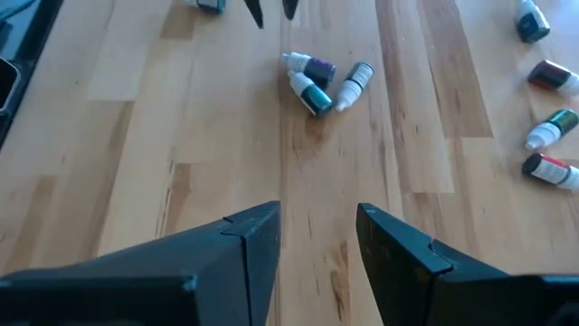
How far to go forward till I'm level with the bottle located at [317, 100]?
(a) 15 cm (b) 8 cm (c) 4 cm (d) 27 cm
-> a
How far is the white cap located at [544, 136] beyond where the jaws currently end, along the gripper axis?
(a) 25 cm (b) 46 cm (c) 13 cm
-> c
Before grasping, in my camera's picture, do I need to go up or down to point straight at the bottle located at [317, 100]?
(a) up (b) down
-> a
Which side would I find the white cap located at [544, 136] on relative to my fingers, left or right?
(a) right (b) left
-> a
